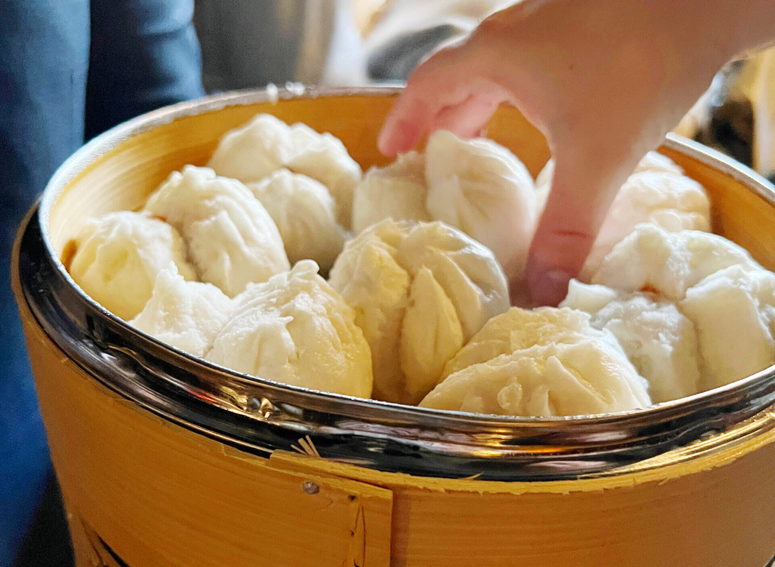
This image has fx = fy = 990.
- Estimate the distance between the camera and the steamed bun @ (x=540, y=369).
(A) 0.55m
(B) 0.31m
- B
